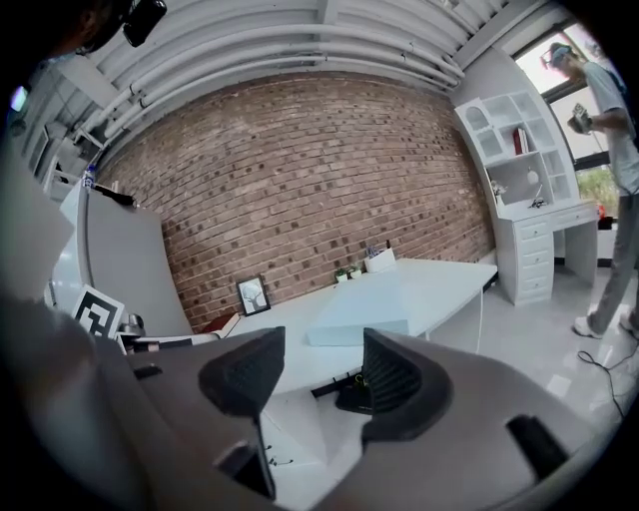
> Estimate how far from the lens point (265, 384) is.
~7.0 centimetres.
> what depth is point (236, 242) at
~80.5 centimetres.
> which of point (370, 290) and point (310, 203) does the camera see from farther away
Point (310, 203).
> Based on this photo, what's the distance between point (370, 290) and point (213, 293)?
~88.2 centimetres.
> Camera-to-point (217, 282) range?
~78.7 centimetres.
